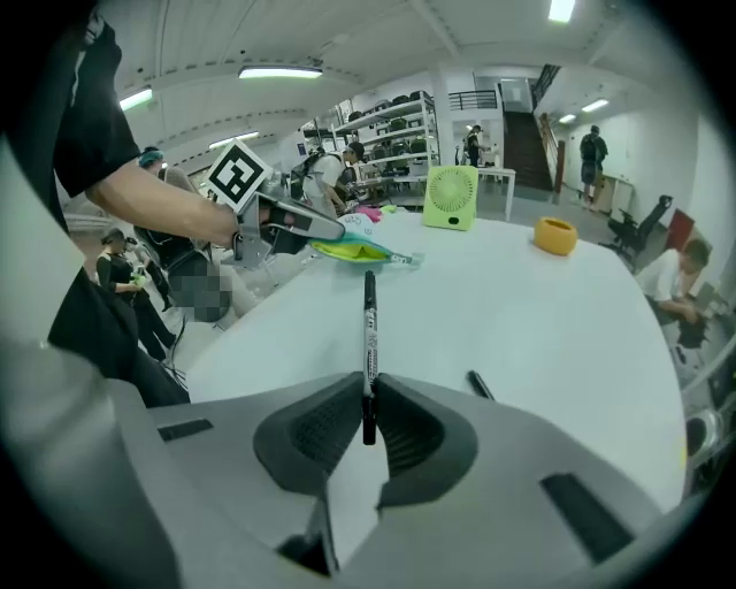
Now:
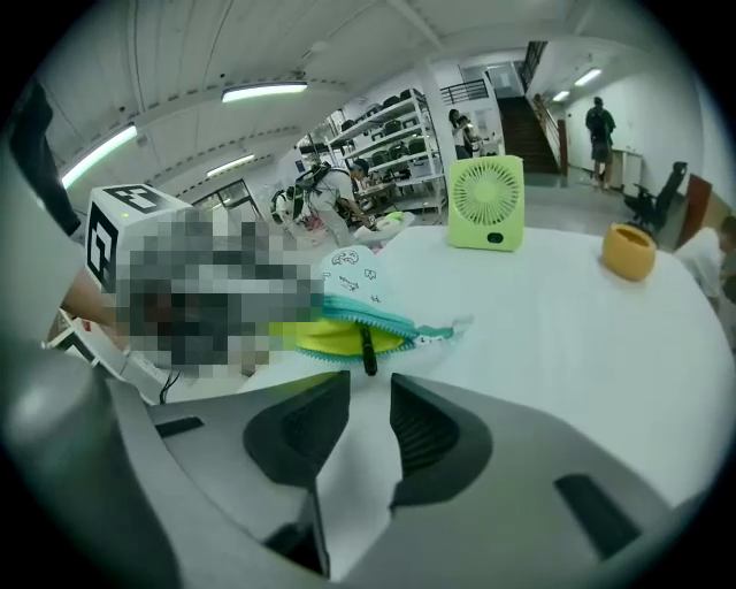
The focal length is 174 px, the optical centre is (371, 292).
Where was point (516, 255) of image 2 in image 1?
[468, 234]
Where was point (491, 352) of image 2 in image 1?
[433, 272]
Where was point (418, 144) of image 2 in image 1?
[419, 144]
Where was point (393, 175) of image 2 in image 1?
[392, 170]
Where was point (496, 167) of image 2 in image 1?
[462, 170]
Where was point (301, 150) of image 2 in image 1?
[305, 133]
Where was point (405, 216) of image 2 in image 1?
[398, 210]
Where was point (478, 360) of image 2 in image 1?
[425, 274]
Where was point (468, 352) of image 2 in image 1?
[420, 271]
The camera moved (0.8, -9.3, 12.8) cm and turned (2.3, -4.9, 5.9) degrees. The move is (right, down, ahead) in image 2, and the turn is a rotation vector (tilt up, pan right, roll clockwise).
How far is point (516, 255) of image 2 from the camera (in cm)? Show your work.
Match in image 1: (468, 234)
Lens distortion: too large to triangulate
Depth by eye ≈ 23.2 cm
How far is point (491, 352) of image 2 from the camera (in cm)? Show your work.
Match in image 1: (433, 272)
Lens distortion: too large to triangulate
Depth by eye ≈ 14.4 cm
